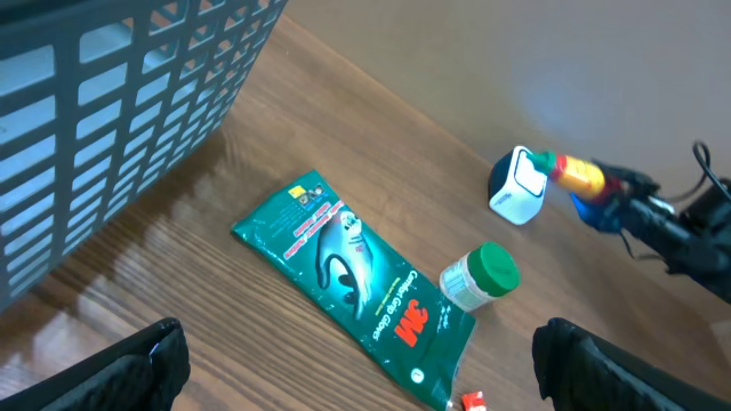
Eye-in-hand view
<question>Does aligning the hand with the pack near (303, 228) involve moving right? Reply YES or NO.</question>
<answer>NO</answer>
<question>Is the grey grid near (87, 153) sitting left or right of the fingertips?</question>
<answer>left</answer>
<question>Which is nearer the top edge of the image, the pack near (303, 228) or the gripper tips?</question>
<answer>the pack near (303, 228)</answer>
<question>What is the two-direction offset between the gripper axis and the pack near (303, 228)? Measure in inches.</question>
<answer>left 2.8 in; down 5.2 in</answer>
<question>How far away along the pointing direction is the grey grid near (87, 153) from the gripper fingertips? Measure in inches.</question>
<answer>5.0 in</answer>
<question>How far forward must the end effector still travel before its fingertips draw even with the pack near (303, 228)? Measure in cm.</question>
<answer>28.8 cm</answer>
